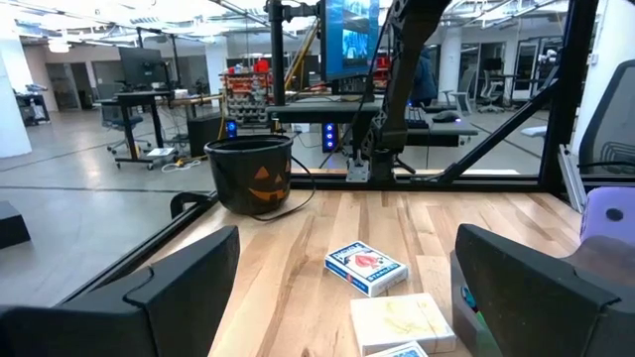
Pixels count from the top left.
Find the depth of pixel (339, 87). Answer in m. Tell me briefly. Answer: The depth is 1.35 m.
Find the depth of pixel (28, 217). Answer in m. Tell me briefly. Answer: The depth is 2.71 m.
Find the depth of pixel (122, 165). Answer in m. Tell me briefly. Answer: The depth is 4.17 m.
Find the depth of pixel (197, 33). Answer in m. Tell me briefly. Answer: The depth is 4.91 m.
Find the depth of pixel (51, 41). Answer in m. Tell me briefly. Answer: The depth is 4.92 m.
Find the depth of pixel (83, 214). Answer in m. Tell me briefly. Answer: The depth is 2.72 m.
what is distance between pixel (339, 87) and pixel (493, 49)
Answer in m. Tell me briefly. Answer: About 4.23 m apart.
